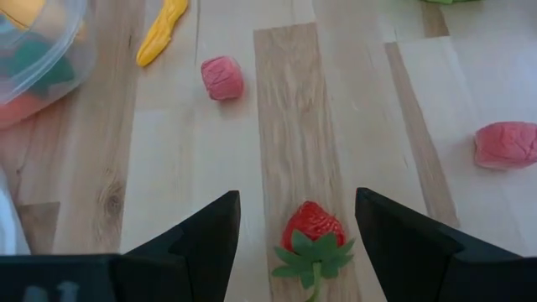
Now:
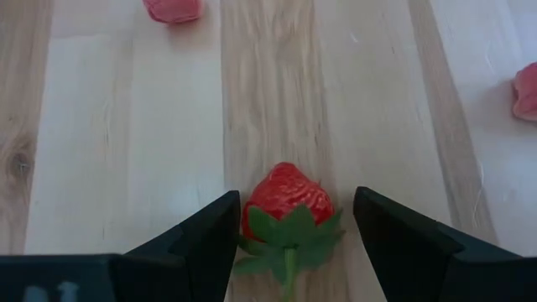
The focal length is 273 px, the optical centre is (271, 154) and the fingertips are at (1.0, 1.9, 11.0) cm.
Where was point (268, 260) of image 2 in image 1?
[299, 269]
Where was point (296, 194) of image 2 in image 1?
[319, 224]
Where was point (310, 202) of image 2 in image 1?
[329, 229]
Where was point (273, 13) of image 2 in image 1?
[296, 91]
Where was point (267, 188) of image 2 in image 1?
[299, 219]
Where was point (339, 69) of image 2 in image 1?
[346, 129]
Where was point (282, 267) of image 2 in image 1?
[310, 275]
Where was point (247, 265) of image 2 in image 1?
[282, 272]
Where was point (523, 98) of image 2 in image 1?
[480, 150]
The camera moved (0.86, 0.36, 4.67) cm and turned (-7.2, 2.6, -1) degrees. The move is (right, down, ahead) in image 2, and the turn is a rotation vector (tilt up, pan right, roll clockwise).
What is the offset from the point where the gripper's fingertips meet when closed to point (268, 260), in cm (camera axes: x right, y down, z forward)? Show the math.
In image 1: (299, 269)
Lens distortion: small
Without the rotation = (299, 269) rotated by (7.2, -2.6, 1) degrees = (284, 230)
Shift in y = 230 - 260 = -30 px
Pixels from centre = 230 - 154 = 76 px
Depth = (focal length × move down - pixels from centre × move ahead) / shift = (273 × 0.36 - 76 × 4.67) / (-30) = (98.28 - 354.92) / (-30) = -256.64 / (-30) = 8.6 cm
Right of the camera = (x - centre x) × depth / focal length = (268 - 271) × 8.6 / 273 = -0.1 cm
Down from the camera = (y - centre y) × depth / focal length = (260 - 154) × 8.6 / 273 = 3.3 cm
From the fingertips = (right, down, depth) - fingertips = (-0.1, 3.3, 8.6) - (1.0, 1.9, 11.0) = (-1.1, 1.4, -2.4) cm
Between the fingers? maybe
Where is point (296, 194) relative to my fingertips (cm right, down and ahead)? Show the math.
In image 1: (319, 224)
Lens distortion: small
Without the rotation = (319, 224) rotated by (7.2, -2.6, 1) degrees = (304, 189)
Shift in x = 304 - 296 = 8 px, too small to triangulate
Estimated depth ≈ 9.3 cm
Right of the camera = (x - centre x) × depth / focal length = (296 - 271) × 9.3 / 273 = 0.9 cm
Down from the camera = (y - centre y) × depth / focal length = (194 - 154) × 9.3 / 273 = 1.4 cm
From the fingertips = (right, down, depth) - fingertips = (0.9, 1.4, 9.3) - (1.0, 1.9, 11.0) = (-0.1, -0.5, -1.7) cm
Between the fingers? maybe
